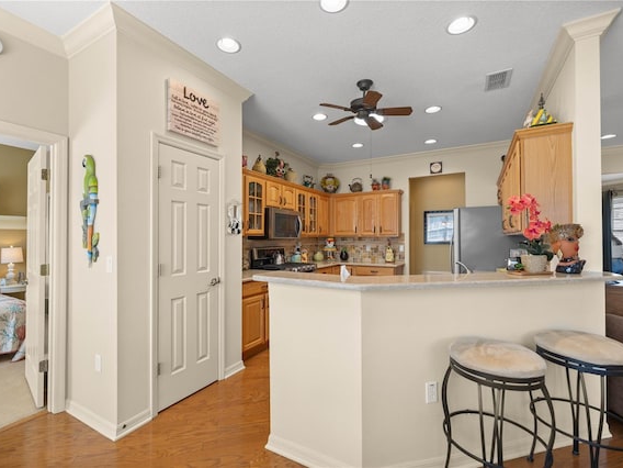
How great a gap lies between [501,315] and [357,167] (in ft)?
14.6

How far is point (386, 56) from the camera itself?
2452mm

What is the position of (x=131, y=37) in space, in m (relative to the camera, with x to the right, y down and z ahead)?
(-1.23, -1.34, 2.06)

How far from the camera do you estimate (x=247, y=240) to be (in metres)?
4.23

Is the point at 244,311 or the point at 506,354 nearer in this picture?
the point at 506,354

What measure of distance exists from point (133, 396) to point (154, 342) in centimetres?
36

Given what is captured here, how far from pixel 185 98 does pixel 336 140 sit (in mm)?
2534

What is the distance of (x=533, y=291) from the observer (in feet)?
6.14

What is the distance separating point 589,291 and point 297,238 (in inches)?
152

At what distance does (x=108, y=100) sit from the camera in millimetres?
2018

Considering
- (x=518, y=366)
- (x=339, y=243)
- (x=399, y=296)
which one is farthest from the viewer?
(x=339, y=243)

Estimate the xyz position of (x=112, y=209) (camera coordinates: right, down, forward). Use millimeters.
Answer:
(-1319, -164, 1996)

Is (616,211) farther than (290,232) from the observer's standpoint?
Yes

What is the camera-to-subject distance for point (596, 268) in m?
2.13

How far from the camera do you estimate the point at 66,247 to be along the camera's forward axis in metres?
2.23

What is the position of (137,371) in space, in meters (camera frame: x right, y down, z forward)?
(-1.21, 0.95, 2.10)

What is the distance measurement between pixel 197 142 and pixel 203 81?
53cm

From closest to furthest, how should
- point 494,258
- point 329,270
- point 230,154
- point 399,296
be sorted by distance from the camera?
point 399,296
point 230,154
point 494,258
point 329,270

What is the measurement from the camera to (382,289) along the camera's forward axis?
1.59 meters

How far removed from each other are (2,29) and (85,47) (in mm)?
436

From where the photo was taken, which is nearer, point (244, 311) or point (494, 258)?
point (244, 311)

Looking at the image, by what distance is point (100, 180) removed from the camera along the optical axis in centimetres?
206

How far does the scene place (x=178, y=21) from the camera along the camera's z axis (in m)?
2.02
